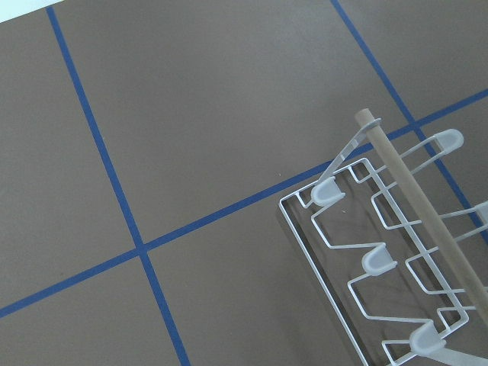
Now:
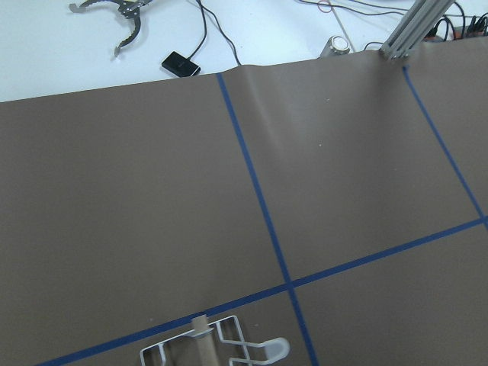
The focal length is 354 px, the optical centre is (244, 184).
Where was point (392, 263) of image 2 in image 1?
out of view
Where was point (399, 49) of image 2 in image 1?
out of view
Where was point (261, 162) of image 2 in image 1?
out of view
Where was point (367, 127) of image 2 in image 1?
out of view
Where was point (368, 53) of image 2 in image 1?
out of view
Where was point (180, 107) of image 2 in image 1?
out of view
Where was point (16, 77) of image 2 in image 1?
out of view
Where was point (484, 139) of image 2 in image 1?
out of view
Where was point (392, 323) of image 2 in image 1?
out of view
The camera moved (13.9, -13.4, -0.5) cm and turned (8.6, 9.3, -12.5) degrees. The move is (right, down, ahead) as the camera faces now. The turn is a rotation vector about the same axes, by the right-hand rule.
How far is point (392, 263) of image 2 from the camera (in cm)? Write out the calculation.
In image 1: out of view, so can't triangulate
Depth ≈ 61.2 cm
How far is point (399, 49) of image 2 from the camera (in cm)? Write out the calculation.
In image 1: out of view, so can't triangulate
Depth ≈ 74.0 cm
